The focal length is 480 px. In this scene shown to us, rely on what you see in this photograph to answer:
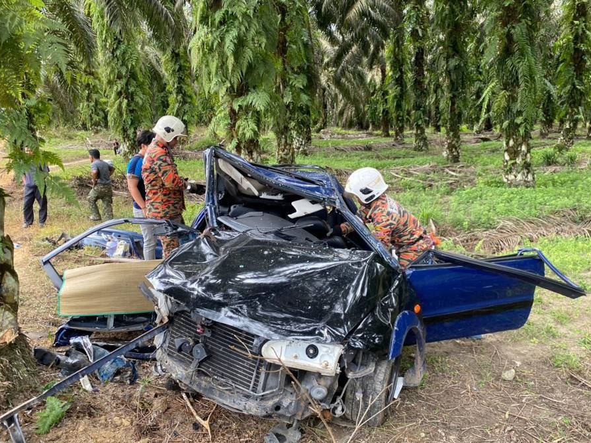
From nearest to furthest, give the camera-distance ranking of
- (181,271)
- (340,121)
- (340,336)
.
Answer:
(340,336) < (181,271) < (340,121)

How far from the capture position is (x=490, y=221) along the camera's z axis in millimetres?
8247

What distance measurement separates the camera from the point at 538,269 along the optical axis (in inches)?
146

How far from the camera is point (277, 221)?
4.70m

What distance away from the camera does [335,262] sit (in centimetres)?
356

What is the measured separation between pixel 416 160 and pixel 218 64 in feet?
32.4

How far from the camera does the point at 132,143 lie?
1489cm

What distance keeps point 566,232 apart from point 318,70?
14542 millimetres

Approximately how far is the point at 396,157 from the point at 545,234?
10477 millimetres

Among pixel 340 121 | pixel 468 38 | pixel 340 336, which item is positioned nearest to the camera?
pixel 340 336

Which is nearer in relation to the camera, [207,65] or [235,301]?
[235,301]

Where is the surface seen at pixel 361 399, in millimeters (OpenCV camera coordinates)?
(461, 1241, 3303)

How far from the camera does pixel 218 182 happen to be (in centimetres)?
501

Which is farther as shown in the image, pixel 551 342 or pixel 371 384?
pixel 551 342

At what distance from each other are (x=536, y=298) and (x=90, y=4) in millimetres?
10251

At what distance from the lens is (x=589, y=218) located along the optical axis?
8.10 metres

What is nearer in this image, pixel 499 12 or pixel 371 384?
pixel 371 384

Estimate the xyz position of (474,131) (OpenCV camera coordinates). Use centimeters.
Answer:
(1188, -594, 3133)

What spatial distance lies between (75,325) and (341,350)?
2.73 metres

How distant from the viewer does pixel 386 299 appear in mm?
3345

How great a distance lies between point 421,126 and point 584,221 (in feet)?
39.1

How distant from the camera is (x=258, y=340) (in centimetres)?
306

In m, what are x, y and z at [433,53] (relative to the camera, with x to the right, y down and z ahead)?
(4.91, -5.96, 16.82)
